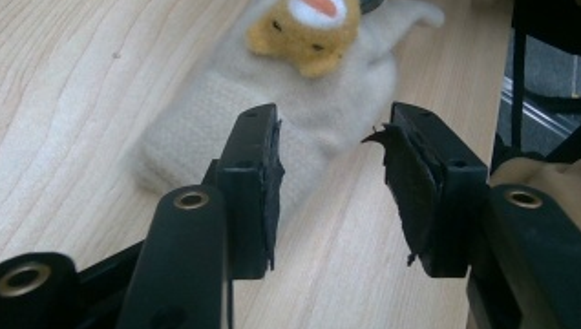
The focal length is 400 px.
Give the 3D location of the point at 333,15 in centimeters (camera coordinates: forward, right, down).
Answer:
(15.2, 1.7, -5.8)

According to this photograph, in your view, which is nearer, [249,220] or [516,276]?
[516,276]

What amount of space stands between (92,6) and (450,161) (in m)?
0.227

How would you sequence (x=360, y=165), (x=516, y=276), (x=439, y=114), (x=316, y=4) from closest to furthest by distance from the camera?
(x=516, y=276), (x=316, y=4), (x=360, y=165), (x=439, y=114)

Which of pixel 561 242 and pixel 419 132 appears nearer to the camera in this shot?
pixel 561 242

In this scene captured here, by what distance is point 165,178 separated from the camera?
18.6cm

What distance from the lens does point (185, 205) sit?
77mm

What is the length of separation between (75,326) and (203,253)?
0.073 feet

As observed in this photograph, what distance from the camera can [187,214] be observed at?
7.3 centimetres

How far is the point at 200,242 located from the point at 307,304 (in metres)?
0.141

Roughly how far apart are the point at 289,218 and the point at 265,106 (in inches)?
3.73

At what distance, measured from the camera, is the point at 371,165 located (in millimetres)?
234

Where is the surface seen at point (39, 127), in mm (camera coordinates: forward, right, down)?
(193, -120, -18)

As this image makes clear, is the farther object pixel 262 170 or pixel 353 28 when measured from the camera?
pixel 353 28

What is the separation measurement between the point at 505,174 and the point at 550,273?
300 mm

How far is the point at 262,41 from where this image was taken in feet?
0.560

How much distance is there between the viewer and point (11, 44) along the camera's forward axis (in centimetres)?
20.5

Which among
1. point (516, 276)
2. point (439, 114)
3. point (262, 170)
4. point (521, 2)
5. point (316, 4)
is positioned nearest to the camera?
point (516, 276)

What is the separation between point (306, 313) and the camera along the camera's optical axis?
0.193 m

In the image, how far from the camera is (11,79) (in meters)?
0.199

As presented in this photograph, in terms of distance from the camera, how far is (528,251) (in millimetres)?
59

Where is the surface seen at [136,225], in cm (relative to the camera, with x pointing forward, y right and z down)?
(18.8, -7.1, 2.8)

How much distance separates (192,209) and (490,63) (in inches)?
11.56
